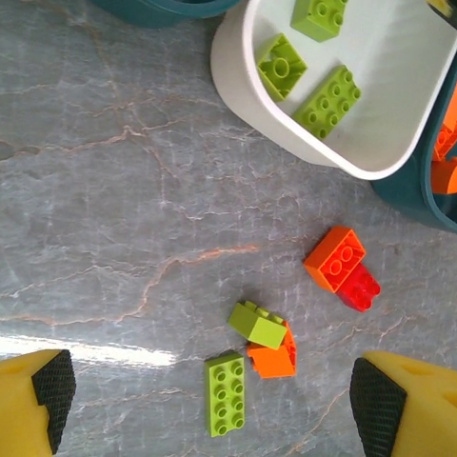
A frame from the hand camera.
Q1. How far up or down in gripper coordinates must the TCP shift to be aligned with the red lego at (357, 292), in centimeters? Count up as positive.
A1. -12.4

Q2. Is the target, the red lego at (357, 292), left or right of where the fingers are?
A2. right

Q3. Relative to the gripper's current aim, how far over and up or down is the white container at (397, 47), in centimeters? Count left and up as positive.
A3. (-15.5, +7.4)

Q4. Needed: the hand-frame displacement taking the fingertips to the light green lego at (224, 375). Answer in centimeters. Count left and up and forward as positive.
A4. (-1.0, -15.9, +14.5)

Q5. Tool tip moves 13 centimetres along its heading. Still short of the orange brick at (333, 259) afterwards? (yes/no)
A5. Yes.

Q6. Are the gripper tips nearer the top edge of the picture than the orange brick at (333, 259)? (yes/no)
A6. No.

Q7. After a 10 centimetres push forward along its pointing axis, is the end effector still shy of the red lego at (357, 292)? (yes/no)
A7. Yes.

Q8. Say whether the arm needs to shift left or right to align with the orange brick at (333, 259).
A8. right

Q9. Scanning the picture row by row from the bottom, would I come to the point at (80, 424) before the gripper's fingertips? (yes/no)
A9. Yes.

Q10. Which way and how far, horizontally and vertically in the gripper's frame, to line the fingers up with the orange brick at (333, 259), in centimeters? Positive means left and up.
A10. (-10.2, -8.8)

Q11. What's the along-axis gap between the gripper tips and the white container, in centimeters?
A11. 28.4

